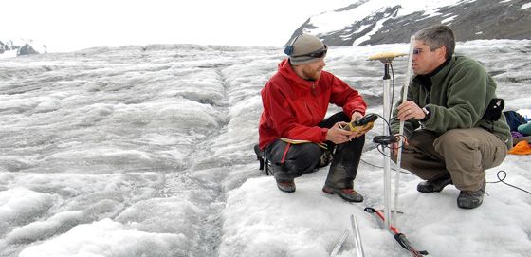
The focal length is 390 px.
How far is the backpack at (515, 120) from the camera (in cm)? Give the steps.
Endpoints: (508, 110), (517, 131)
True size ~ 30.5 cm
Size in the image = sqrt((517 - 508)**2 + (131 - 110)**2) = 23 px
Depth = focal length * true size / size in the image = 390 * 30.5 / 23 = 517.2 cm
